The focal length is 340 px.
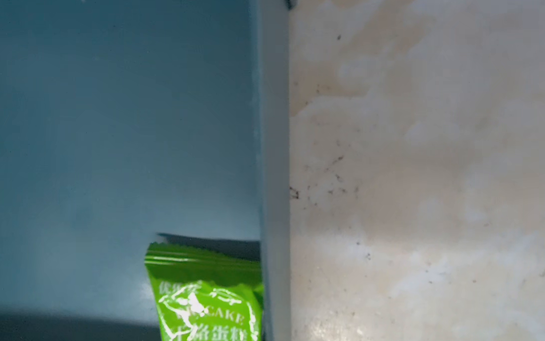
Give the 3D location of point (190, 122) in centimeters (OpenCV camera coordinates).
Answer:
(-3.0, -1.6, 12.4)

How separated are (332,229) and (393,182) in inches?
1.11

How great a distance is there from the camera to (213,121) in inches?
4.81

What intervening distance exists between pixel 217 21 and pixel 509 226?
0.120 metres

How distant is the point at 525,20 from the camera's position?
104mm

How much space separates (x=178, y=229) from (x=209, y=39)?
67 millimetres

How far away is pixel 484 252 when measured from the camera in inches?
4.68

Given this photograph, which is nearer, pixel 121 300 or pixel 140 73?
pixel 140 73

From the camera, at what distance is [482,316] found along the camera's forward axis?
123 mm

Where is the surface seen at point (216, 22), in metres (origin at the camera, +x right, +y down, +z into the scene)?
(-0.019, -0.045, 0.116)

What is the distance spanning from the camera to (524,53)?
0.346ft

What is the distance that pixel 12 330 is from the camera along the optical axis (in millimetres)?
156

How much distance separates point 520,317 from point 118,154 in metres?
0.163

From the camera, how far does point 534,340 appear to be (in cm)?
12.1

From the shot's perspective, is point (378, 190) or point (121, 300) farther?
point (121, 300)

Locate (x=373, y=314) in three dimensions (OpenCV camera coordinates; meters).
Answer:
(0.041, 0.055, 0.132)

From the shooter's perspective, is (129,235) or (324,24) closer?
(324,24)

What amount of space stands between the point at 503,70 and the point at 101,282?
6.66 inches

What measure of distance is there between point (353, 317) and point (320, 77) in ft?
0.293

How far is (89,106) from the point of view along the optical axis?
0.424 ft

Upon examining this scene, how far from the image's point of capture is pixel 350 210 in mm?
126
